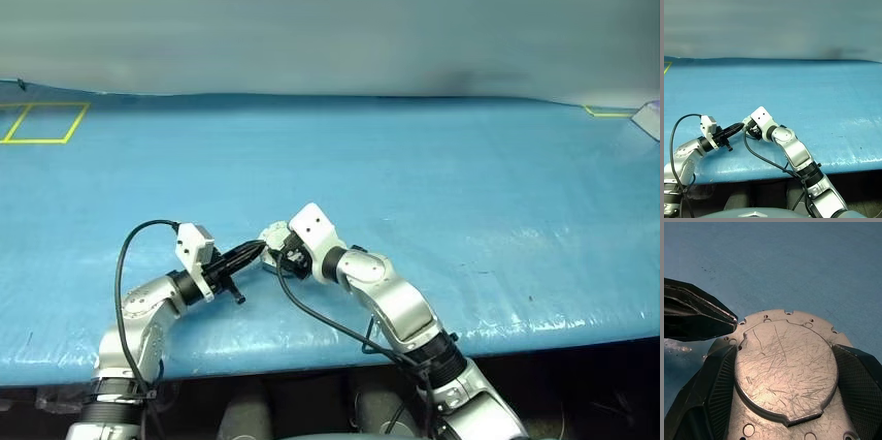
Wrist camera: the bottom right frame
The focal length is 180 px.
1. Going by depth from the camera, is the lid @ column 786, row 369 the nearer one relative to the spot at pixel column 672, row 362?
yes
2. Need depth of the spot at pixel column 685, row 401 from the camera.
The image puts the spot at pixel column 685, row 401 at a depth of 6.0 cm.
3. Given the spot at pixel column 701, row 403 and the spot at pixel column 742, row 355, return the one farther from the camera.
For the spot at pixel column 701, row 403 versus the spot at pixel column 742, row 355, the deeper object is the spot at pixel column 742, row 355.
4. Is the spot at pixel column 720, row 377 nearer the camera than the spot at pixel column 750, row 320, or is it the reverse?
Of the spot at pixel column 720, row 377 and the spot at pixel column 750, row 320, the shallower in depth is the spot at pixel column 720, row 377.
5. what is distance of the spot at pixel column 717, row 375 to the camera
The spot at pixel column 717, row 375 appears at a camera distance of 7.0 cm.
